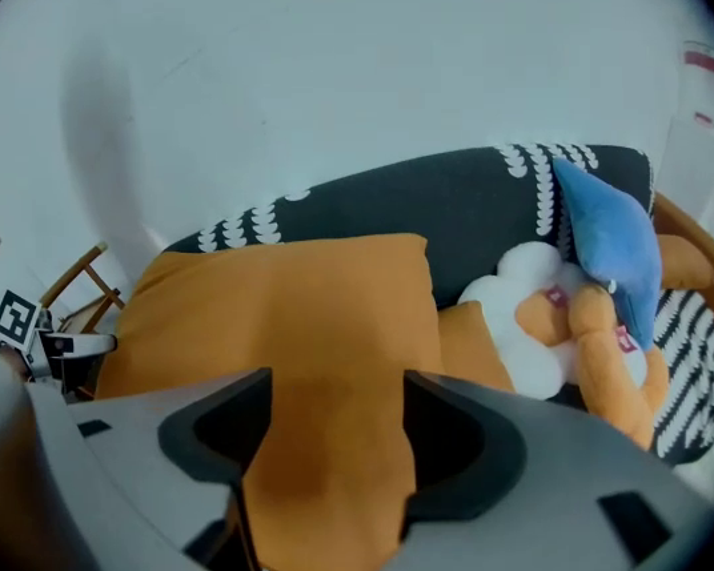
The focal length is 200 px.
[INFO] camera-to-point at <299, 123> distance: 25.0 cm
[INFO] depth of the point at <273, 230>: 31.1 cm
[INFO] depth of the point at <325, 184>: 31.5 cm
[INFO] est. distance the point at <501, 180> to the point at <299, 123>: 35.2 cm
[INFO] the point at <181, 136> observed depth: 21.7 cm
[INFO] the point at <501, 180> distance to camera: 29.3 cm
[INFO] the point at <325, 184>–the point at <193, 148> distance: 24.6 cm
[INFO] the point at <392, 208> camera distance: 31.1 cm
